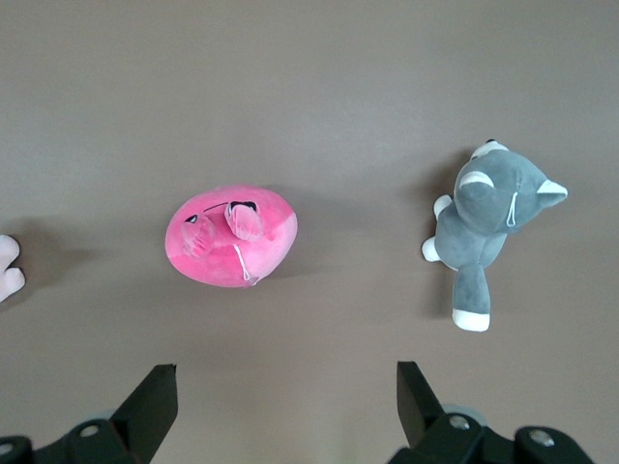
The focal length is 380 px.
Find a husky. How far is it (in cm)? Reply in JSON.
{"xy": [488, 233], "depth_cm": 51.6}
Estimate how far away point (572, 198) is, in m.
0.630
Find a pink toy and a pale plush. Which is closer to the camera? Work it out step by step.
Pink toy: pixel (233, 237), depth ~ 46.8 cm
Pale plush: pixel (6, 263), depth ~ 59.0 cm
Compare the depths: 46.8 < 59.0
Closer to the camera: pink toy
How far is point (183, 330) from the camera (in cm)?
64.8
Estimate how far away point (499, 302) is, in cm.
65.6
